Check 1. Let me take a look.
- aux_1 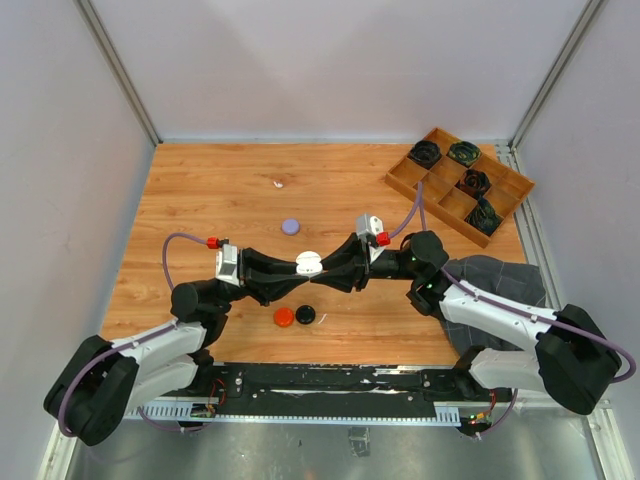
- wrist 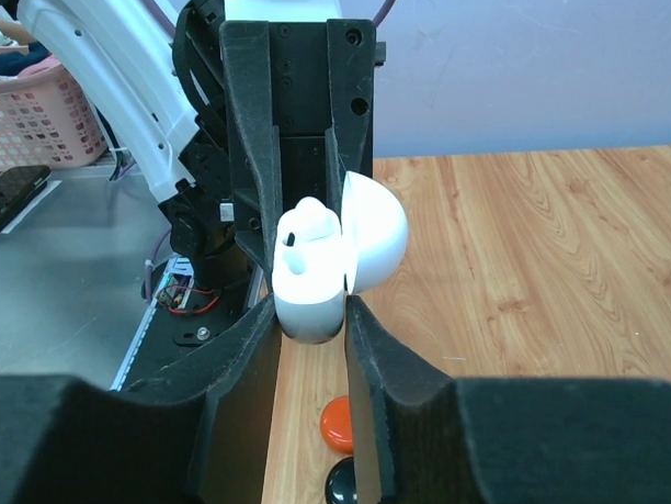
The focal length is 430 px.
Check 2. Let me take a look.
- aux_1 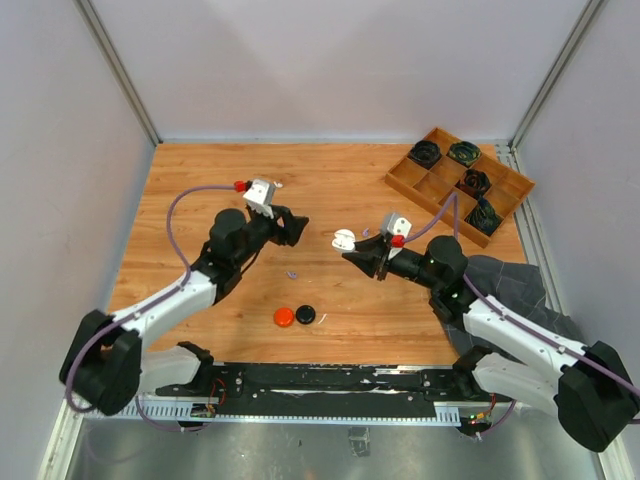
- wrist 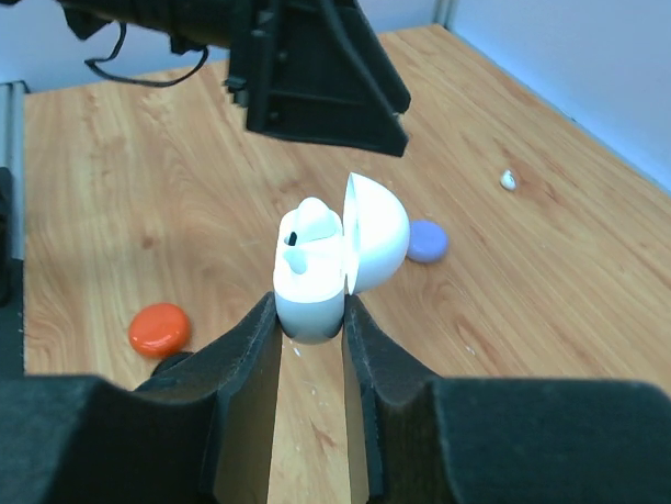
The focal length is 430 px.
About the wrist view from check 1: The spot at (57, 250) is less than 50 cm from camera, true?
No.
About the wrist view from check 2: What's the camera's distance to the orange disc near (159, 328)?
Looking through the camera, the orange disc near (159, 328) is about 35.2 cm away.
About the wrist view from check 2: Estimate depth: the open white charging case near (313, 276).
The open white charging case near (313, 276) has a depth from the camera of 12.1 cm.
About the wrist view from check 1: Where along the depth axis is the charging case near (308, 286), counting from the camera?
The charging case near (308, 286) is at a depth of 11.9 cm.
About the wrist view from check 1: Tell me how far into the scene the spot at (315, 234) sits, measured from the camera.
The picture puts the spot at (315, 234) at a depth of 13.1 cm.
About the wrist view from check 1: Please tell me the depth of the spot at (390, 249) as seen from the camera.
Judging by eye, the spot at (390, 249) is 11.8 cm from the camera.
